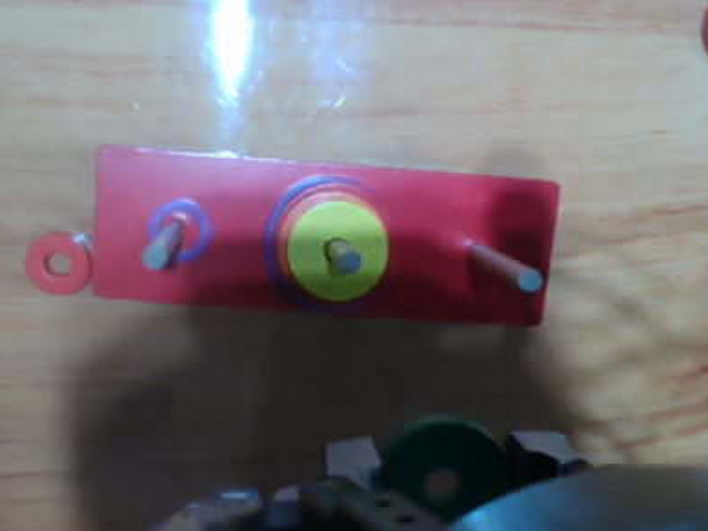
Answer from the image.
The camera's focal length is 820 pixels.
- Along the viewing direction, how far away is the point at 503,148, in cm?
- 33.5 cm
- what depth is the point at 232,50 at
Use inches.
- 12.4 in
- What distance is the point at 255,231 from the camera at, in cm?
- 32.1 cm
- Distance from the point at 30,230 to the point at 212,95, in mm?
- 88 mm
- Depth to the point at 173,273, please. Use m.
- 0.320 m
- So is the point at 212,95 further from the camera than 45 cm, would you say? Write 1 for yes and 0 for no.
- 0
